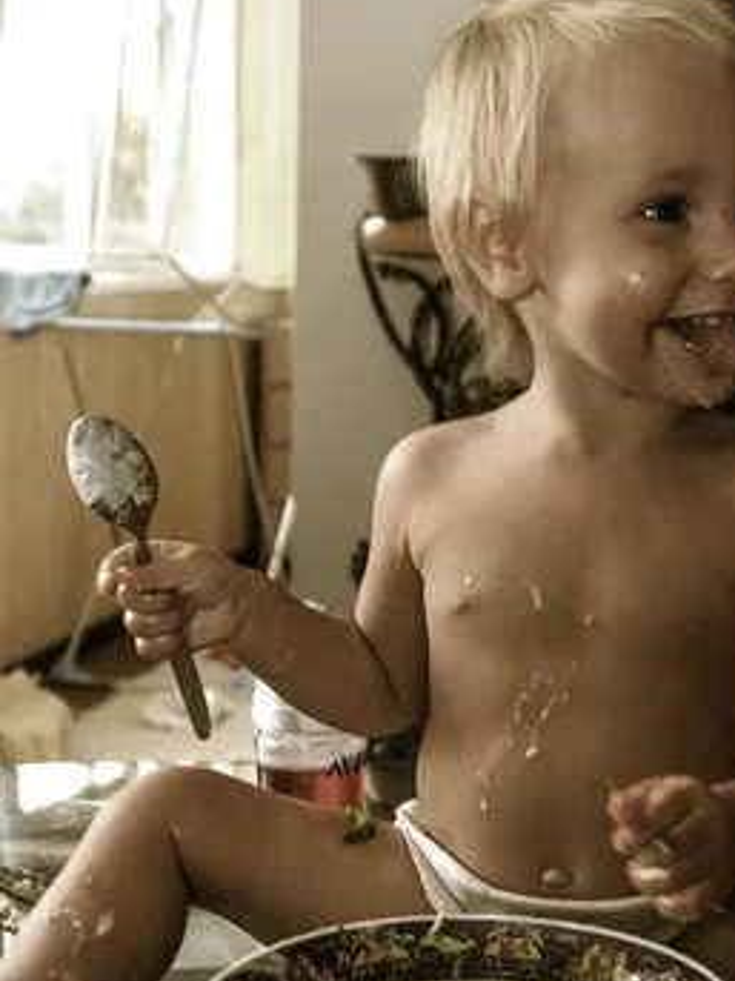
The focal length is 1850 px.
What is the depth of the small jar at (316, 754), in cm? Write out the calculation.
Opposite edges: (256, 682), (364, 810)
True span ≈ 8.6 cm
Apparent span = √((364 - 256)² + (810 - 682)²) = 167 px
Distance from the camera = focal length × true span / apparent span = 1850 × 8.6 / 167 = 95.3 cm
